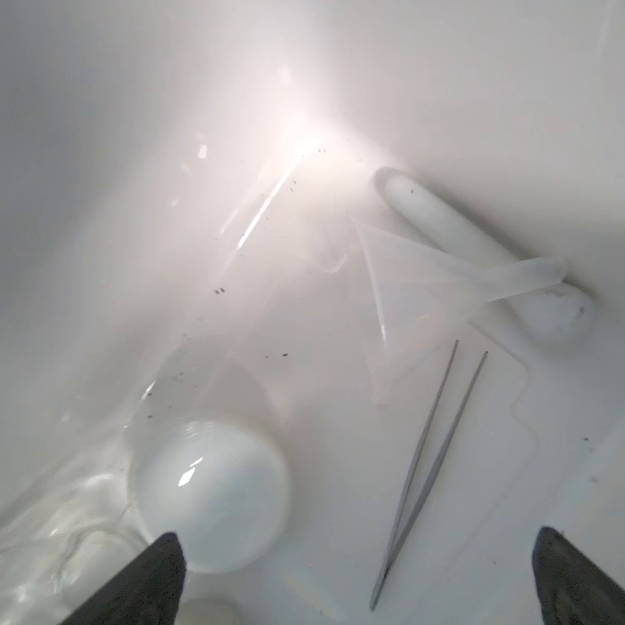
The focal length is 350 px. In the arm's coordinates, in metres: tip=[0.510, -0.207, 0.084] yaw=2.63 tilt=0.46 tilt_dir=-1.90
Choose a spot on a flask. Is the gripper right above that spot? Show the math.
Flask: pixel (214, 487)
Going straight down, the gripper lands at: (364, 461)
Offset right in the picture ≈ -0.070 m
Offset up in the picture ≈ -0.013 m
Picture right, in the arm's axes = (cos(yaw), sin(yaw)) = (cos(2.63), sin(2.63)) = (-0.872, 0.490)
Picture up, in the arm's axes = (-sin(yaw), cos(yaw)) = (-0.490, -0.872)
Move = offset right · picture right + offset up · picture up = -0.070 · (-0.872, 0.490) + (-0.013) · (-0.490, -0.872) = (0.067, -0.023) m
New position = tip + move = (0.510, -0.207) + (0.067, -0.023) = (0.577, -0.230) m
Length of the move = √(0.067² + (-0.023)²) = 0.071 m
Lined up (within 0.02 m)? 0.071 ≥ 0.02, so no
